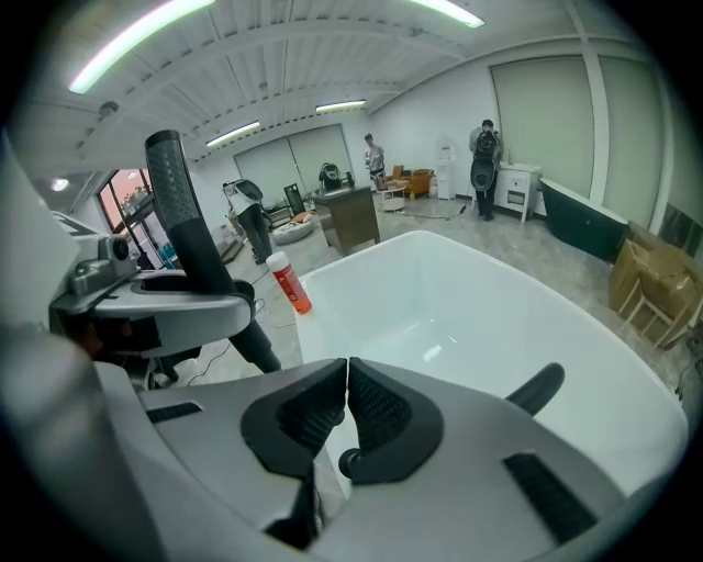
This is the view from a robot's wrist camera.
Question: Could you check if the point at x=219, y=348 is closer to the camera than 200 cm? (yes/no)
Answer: Yes.

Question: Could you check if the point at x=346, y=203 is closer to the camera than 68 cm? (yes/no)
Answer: No.

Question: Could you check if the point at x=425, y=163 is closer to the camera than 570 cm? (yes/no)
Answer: Yes.

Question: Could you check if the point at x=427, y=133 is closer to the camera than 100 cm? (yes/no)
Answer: No.

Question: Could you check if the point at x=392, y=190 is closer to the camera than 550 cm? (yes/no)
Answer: Yes.

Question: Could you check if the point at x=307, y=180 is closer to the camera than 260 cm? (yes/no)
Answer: No.

